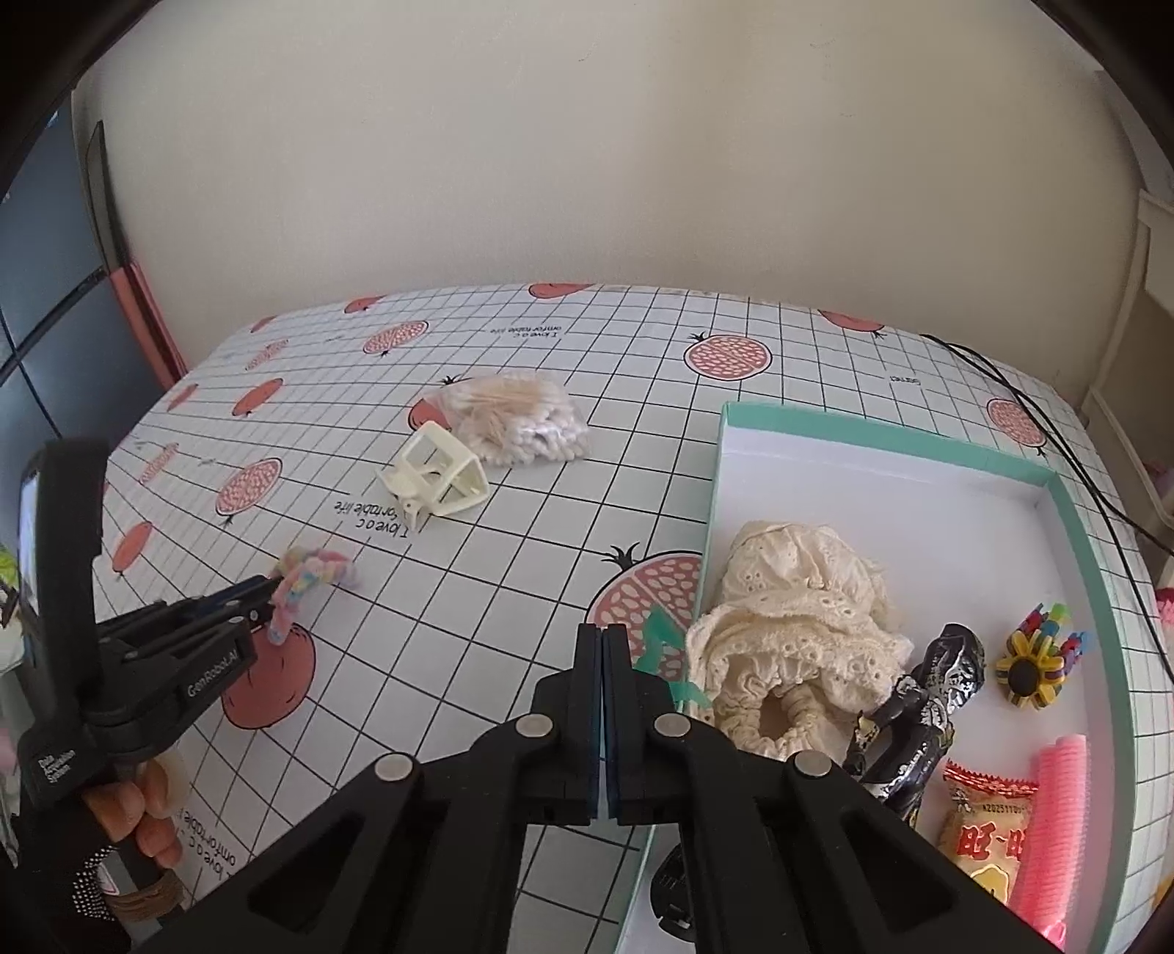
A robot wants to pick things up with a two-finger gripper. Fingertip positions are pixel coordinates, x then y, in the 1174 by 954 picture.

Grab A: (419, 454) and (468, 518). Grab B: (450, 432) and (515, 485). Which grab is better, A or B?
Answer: A

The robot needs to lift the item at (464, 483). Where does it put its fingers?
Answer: [[379, 484], [518, 492]]

